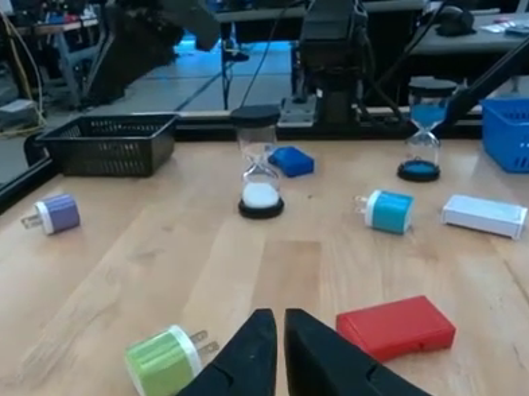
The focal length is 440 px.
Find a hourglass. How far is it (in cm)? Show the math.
Pixel: (430, 92)
Endpoints: (415, 180), (434, 78)
Size in pixels = sqrt((434 - 415)^2 + (180 - 78)^2) = 104 px
Physical size ≈ 10.5 cm
Distance from the camera = focal length * physical size / size in pixels = 440 * 10.5 / 104 = 44.4 cm
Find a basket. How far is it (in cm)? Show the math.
Pixel: (101, 146)
Endpoints: (45, 146), (172, 146)
Size in pixels = 172 - 45 = 127 px
Physical size ≈ 15.9 cm
Distance from the camera = focal length * physical size / size in pixels = 440 * 15.9 / 127 = 55.1 cm
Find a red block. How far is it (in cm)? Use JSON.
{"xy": [395, 329], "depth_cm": 25.8}
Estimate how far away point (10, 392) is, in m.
0.257
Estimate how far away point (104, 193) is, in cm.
50.8
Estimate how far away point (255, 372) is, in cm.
7.2
